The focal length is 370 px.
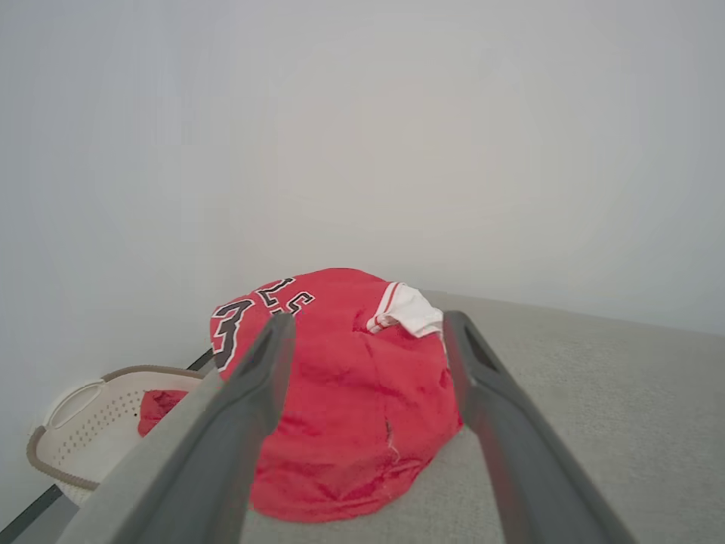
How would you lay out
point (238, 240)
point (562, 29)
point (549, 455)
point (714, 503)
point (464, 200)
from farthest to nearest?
point (238, 240) > point (464, 200) > point (562, 29) > point (714, 503) > point (549, 455)

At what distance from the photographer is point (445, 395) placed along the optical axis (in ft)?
0.920

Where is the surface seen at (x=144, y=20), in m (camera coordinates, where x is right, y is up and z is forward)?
(-0.368, 0.424, 0.602)

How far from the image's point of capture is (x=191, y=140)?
69.6 centimetres

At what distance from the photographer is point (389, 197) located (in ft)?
2.142

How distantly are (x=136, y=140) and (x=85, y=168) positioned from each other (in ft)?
0.345

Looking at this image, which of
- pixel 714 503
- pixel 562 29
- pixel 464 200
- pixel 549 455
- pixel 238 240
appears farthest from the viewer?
pixel 238 240

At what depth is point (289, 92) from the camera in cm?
60.4

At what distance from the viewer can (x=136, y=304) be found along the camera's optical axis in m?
0.740

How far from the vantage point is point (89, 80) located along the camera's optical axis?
557 mm

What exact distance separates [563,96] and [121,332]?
866 mm

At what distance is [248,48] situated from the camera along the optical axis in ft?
1.921

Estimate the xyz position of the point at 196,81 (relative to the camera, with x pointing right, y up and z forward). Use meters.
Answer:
(-0.290, 0.334, 0.636)

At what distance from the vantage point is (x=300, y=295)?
1.270 feet

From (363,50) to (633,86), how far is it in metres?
0.393

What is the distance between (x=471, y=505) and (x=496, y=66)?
54.4cm

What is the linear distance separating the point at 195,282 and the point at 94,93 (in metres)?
0.446

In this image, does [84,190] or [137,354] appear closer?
[84,190]

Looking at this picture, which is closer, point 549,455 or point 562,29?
point 549,455

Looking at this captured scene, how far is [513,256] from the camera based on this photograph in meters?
0.647

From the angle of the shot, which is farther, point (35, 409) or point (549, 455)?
point (35, 409)

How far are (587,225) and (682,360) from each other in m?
0.311

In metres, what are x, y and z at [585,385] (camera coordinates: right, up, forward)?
(0.195, -0.100, 0.317)
